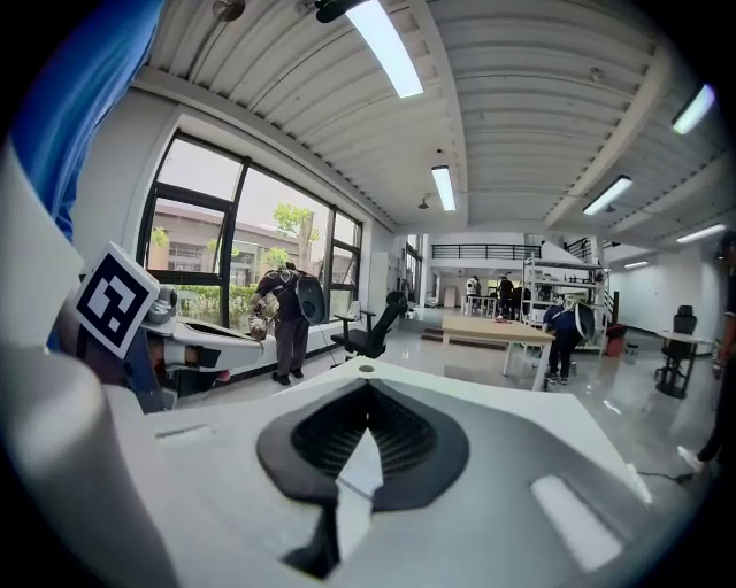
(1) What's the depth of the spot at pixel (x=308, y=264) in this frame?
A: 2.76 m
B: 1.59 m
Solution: A
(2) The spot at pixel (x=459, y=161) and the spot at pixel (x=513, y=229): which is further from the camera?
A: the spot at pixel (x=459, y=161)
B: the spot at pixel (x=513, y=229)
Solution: B
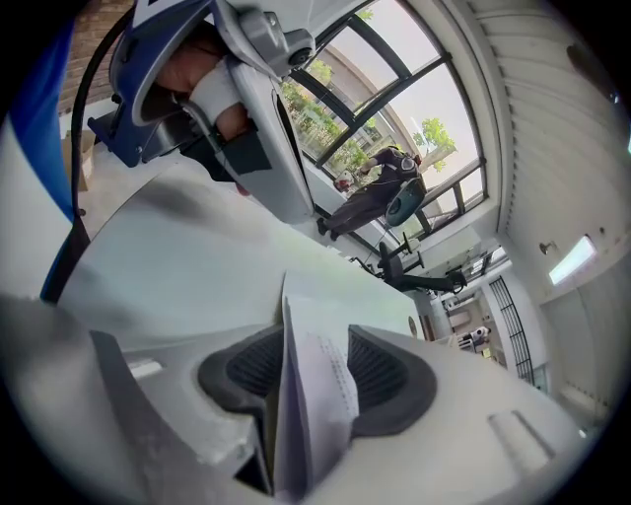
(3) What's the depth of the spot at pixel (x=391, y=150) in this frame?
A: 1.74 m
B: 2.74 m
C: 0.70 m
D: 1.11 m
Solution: D
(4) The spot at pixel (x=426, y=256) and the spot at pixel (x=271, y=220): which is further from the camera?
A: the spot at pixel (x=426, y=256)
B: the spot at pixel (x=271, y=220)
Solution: A
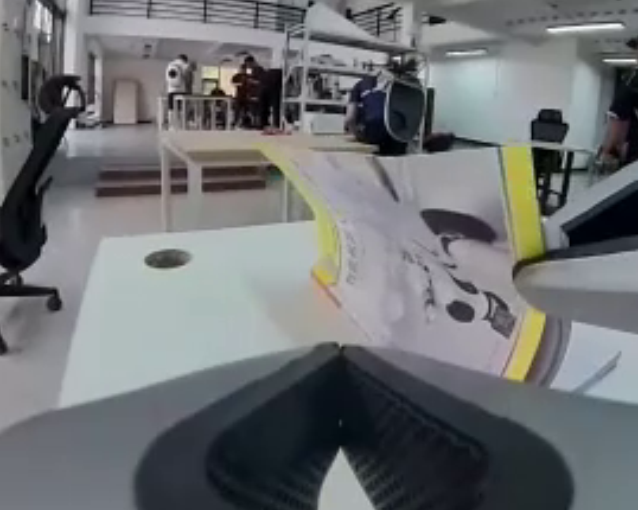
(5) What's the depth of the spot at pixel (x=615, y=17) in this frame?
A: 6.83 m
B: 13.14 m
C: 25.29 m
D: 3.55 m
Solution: D
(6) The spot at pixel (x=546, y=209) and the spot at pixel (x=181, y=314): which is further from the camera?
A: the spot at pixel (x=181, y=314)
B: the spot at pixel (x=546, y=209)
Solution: B
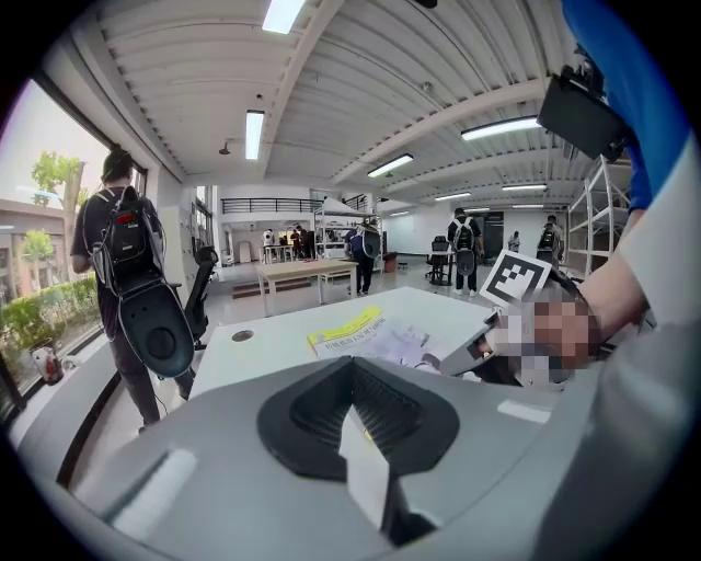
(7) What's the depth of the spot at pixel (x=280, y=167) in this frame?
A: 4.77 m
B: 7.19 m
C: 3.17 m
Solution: C
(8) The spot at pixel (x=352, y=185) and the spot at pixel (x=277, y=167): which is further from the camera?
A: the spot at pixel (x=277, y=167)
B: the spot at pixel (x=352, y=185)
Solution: B
